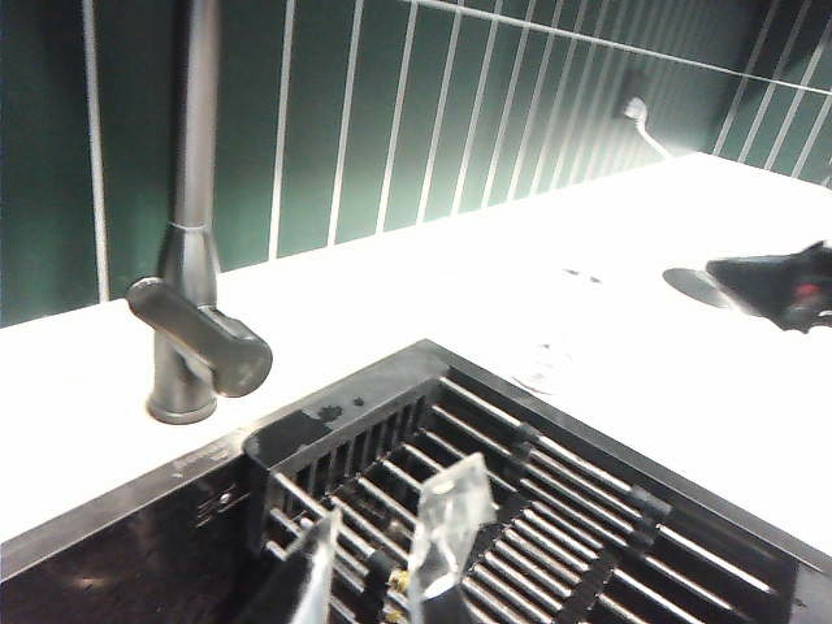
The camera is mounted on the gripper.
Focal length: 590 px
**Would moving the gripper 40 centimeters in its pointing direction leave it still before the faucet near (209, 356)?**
No.

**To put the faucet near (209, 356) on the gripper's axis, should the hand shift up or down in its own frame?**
Down.

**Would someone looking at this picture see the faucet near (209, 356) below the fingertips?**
No.

